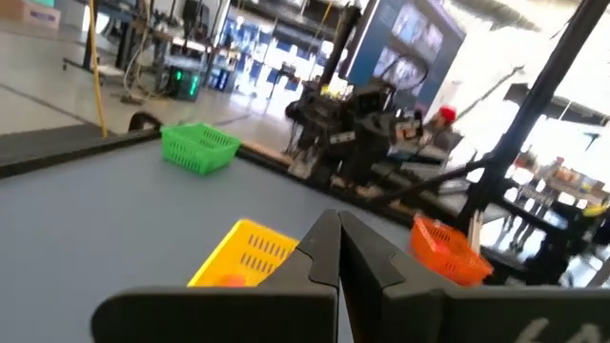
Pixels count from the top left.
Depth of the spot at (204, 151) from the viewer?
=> 56.0 cm.
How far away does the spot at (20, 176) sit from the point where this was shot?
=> 38.4 cm.
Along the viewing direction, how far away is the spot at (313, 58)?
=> 468.9 cm.
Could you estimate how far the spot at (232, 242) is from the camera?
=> 35.6 cm.
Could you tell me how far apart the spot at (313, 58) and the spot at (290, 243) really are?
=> 469.7 cm.
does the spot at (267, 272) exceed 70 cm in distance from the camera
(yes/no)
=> No.
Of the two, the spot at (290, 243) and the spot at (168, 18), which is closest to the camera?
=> The spot at (290, 243).
